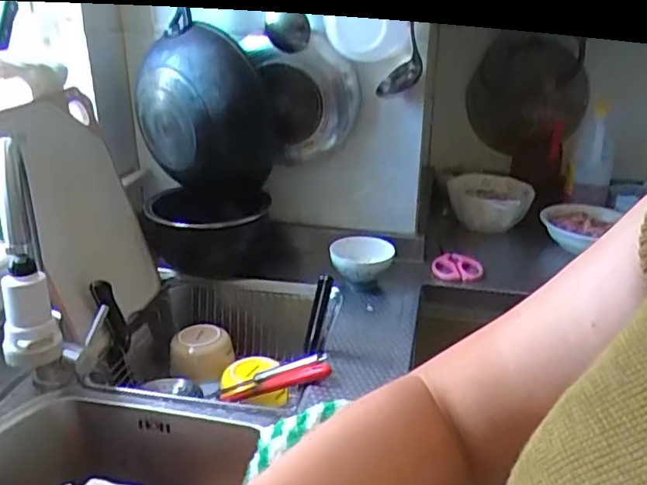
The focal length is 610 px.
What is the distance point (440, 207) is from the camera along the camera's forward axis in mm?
1402

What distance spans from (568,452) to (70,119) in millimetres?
874

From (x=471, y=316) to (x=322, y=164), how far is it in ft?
1.287

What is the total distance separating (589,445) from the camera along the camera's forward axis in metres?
0.220

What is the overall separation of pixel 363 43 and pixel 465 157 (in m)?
0.501

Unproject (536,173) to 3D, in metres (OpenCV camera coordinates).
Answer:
(0.471, -0.154, 1.348)

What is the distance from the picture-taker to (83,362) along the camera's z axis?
827mm

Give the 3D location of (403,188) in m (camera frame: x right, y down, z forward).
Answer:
(0.172, -0.116, 1.316)

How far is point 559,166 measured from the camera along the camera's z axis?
1351 millimetres

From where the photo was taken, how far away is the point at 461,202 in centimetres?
129.9

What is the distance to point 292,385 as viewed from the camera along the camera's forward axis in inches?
33.19

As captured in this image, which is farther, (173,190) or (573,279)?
(173,190)

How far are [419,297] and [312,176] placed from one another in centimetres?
28.5

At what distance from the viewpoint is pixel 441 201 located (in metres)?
1.411

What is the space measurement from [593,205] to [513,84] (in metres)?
0.311

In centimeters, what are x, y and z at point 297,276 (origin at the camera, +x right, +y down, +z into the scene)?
(-5.1, 6.8, 120.1)

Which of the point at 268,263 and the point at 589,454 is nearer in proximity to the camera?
the point at 589,454

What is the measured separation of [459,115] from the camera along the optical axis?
1.381 metres

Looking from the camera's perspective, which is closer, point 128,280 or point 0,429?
point 0,429

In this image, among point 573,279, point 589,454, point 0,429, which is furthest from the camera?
point 0,429

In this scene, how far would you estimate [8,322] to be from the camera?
589mm

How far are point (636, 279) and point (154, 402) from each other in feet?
2.231

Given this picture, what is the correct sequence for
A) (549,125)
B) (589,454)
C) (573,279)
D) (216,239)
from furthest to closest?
1. (549,125)
2. (216,239)
3. (573,279)
4. (589,454)
